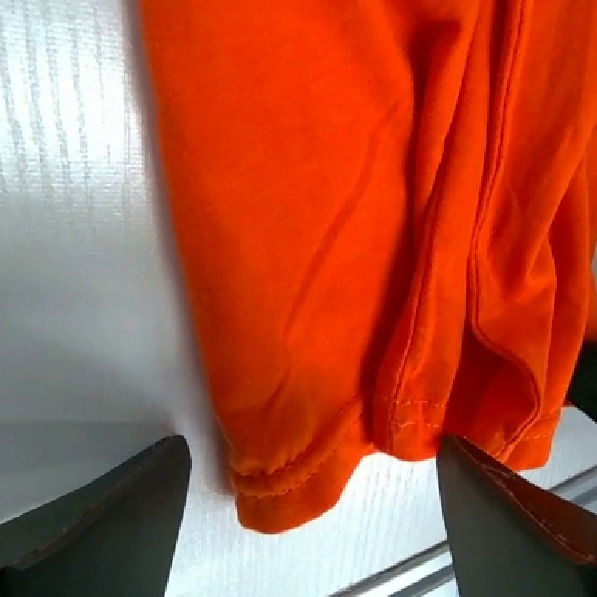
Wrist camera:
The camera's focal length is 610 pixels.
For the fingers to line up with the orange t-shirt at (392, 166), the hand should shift 2 centimetres right.
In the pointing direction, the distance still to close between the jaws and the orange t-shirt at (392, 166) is 6 centimetres.
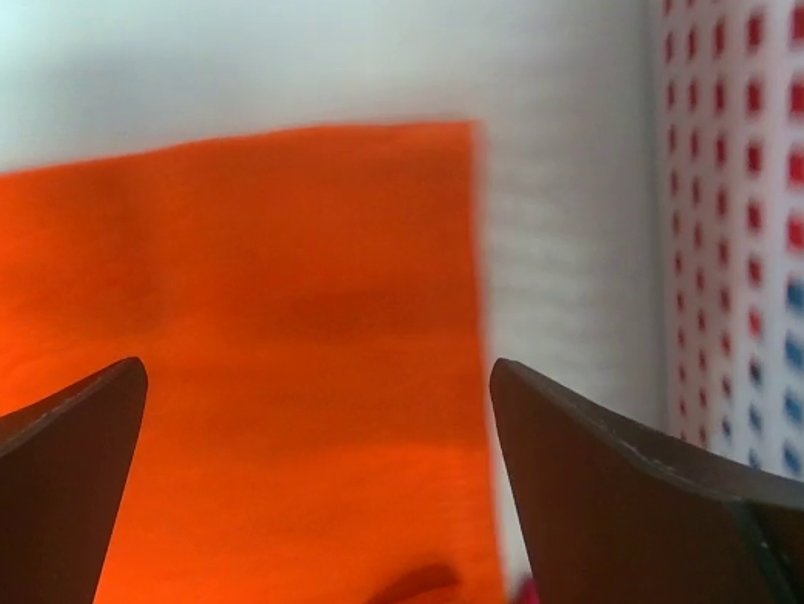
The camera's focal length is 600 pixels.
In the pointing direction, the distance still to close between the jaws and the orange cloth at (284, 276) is 3 centimetres.
